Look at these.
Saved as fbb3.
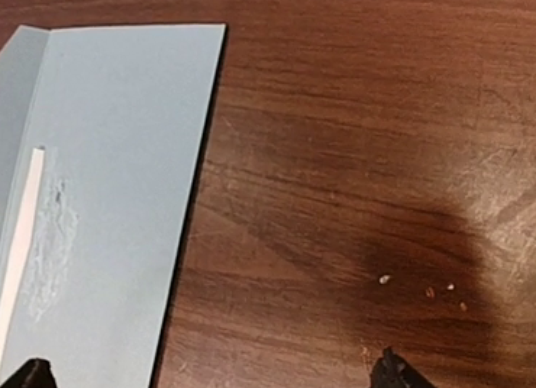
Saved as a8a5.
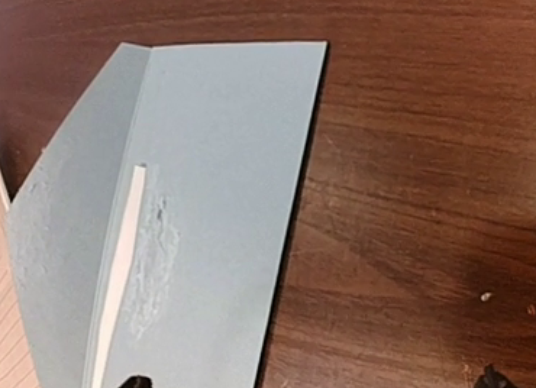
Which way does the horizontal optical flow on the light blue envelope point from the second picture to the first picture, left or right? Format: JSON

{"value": "left"}

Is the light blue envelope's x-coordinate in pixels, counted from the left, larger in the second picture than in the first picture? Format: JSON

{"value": "yes"}

